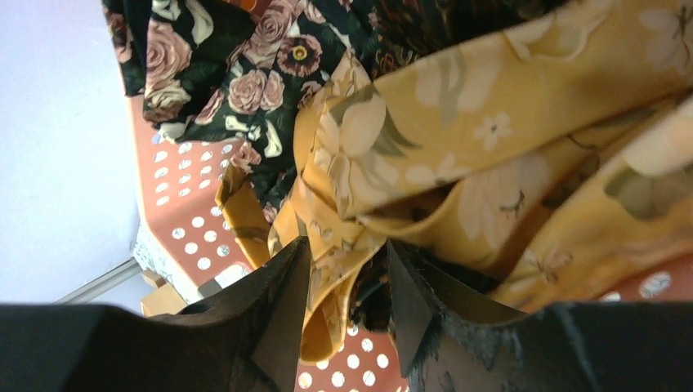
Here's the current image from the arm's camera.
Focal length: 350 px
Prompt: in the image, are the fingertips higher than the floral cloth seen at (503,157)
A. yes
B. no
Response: B

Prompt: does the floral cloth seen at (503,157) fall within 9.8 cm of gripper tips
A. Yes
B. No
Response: A

